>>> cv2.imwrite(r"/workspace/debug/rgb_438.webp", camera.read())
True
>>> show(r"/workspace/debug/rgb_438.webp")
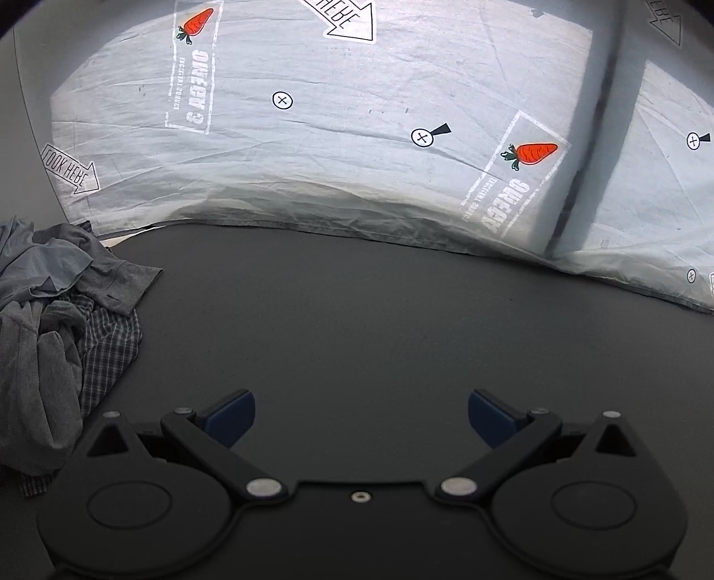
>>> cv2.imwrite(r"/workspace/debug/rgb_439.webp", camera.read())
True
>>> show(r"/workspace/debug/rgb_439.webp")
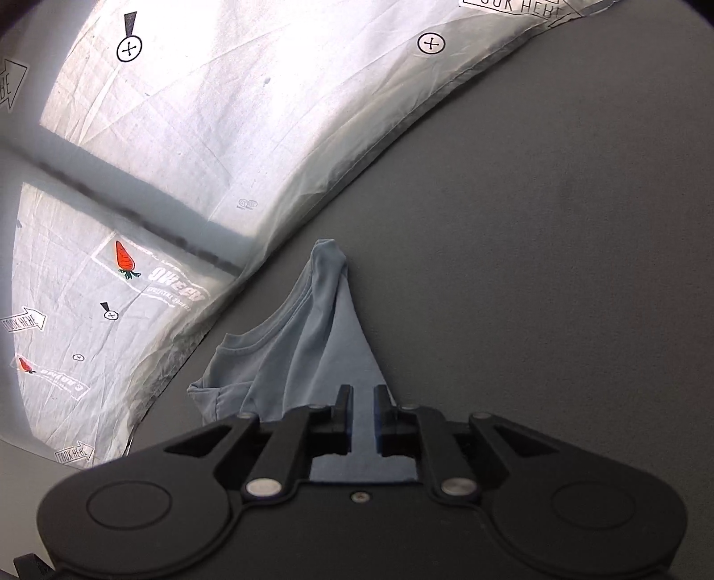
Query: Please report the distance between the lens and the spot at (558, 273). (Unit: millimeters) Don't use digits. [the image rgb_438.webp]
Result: Four hundred thirty-seven millimetres.
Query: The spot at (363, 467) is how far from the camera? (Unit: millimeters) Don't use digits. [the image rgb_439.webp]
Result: One hundred fifty-three millimetres.
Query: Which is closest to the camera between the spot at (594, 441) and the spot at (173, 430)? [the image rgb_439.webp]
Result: The spot at (594, 441).
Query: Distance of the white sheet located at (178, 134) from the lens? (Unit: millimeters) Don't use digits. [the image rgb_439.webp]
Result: Two hundred sixty millimetres.
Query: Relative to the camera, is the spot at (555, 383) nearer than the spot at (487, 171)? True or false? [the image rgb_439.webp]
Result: True.
